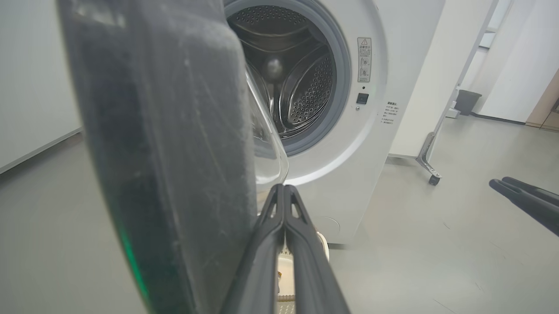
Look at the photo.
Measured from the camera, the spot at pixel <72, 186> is 0.754 m away.
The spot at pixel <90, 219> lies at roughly 0.645 m from the camera.
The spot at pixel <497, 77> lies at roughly 2.357 m from the camera.
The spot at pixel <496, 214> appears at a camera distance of 0.928 m.
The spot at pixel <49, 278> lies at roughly 0.479 m from the camera.
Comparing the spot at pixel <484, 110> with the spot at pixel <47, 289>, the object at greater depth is the spot at pixel <484, 110>.
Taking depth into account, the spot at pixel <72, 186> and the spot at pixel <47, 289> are 0.428 m apart.
